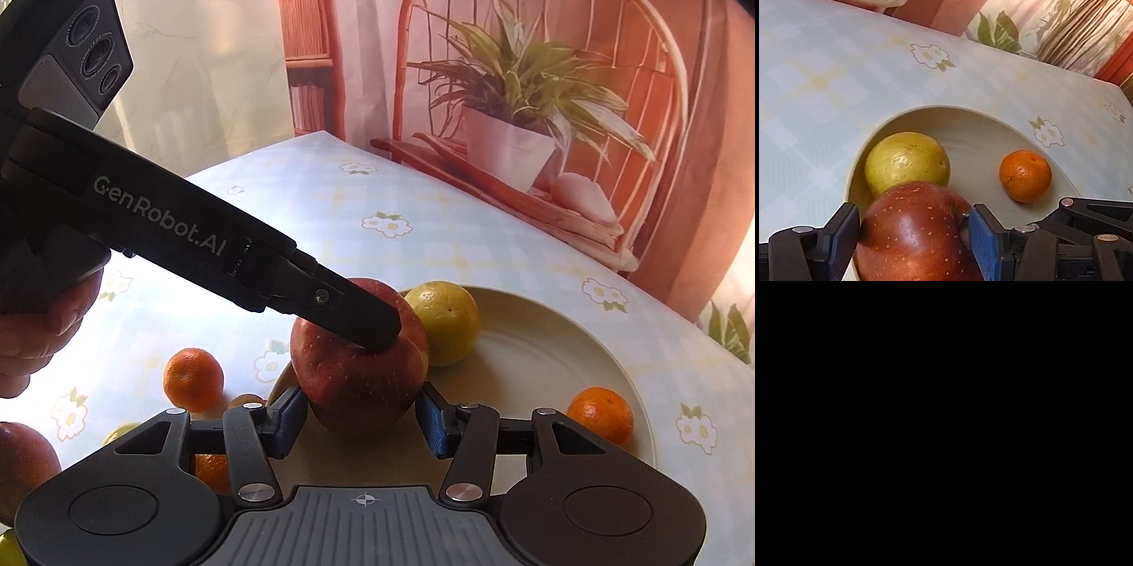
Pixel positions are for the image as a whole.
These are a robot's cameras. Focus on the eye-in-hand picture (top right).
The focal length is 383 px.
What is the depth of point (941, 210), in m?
0.142
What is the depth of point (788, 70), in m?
0.257
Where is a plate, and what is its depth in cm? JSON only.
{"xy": [970, 128], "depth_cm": 27.7}
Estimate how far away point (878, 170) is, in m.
0.197
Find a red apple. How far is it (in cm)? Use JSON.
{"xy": [921, 249], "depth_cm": 13.2}
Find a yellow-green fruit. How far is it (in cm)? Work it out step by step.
Pixel: (906, 162)
Endpoints: (864, 171), (947, 155)
Apparent size = √((947 - 864)² + (171 - 155)²) = 85 px
Real size ≈ 4.5 cm
Depth = focal length · real size / apparent size = 383 · 4.5 / 85 = 20.3 cm
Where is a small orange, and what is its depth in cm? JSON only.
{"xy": [1025, 174], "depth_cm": 25.7}
